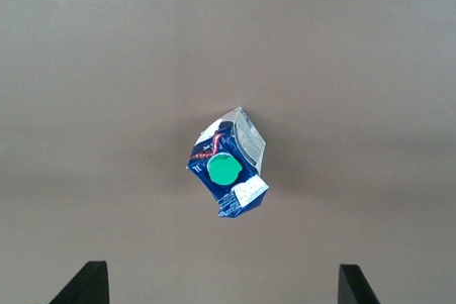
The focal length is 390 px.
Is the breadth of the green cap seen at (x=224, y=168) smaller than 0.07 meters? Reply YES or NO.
YES
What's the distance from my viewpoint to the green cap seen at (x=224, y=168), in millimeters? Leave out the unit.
397
